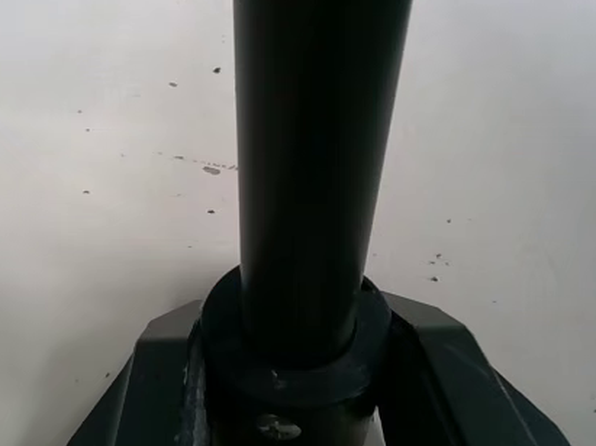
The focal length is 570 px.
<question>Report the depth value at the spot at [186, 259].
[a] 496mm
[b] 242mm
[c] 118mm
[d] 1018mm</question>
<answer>c</answer>
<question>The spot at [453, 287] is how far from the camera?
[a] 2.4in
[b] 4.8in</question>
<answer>b</answer>
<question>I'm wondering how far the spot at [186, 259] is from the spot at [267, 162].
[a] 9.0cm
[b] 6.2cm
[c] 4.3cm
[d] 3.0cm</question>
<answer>b</answer>
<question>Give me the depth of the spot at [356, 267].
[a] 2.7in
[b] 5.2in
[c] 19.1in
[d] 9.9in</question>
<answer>a</answer>
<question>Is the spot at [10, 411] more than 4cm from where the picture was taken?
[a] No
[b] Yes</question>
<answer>b</answer>
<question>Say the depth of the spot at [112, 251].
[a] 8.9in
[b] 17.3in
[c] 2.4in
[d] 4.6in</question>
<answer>d</answer>
